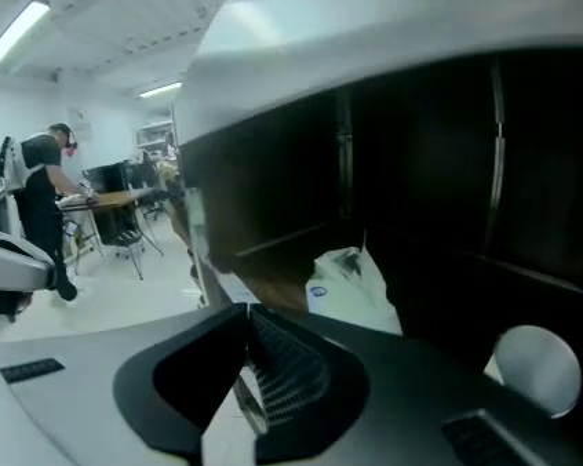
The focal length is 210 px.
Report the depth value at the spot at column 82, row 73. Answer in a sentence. I'd estimate 1.54 meters.
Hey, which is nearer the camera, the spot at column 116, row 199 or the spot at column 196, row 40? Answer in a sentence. That's the spot at column 116, row 199.
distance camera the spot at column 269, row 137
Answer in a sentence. That's 0.39 meters.
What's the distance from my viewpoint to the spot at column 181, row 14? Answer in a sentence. The spot at column 181, row 14 sits about 1.23 meters away.
